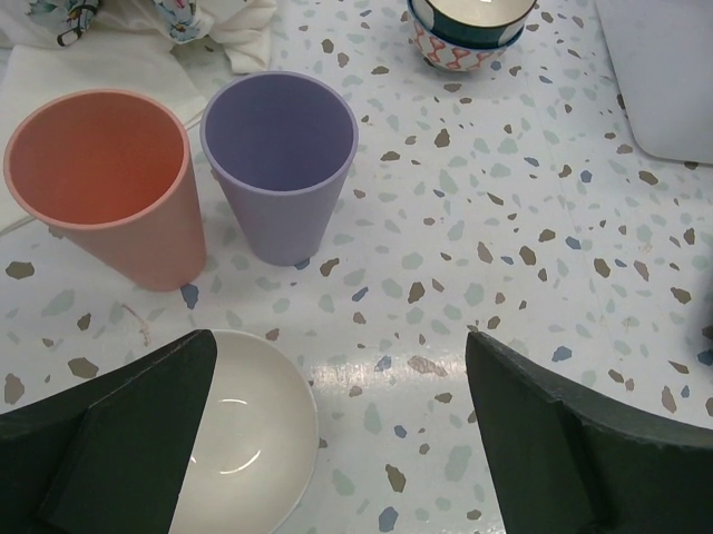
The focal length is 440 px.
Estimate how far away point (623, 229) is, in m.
0.409
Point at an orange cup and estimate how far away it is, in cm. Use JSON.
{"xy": [100, 166], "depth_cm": 26.7}
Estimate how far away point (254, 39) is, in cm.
41.6
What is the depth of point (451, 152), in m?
0.414
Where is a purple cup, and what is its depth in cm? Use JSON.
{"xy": [279, 130], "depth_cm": 28.9}
